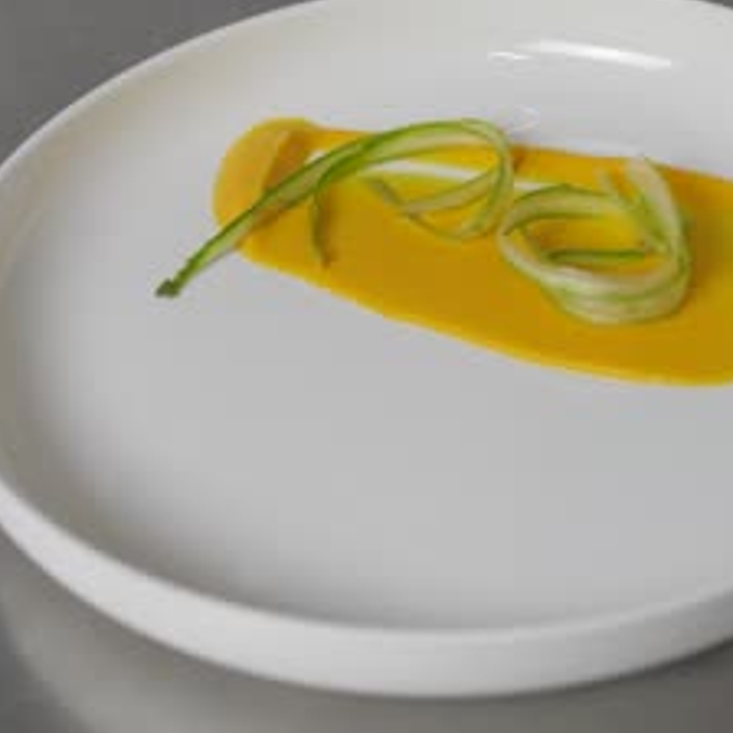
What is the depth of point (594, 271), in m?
0.780
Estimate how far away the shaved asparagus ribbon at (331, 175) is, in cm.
82.0
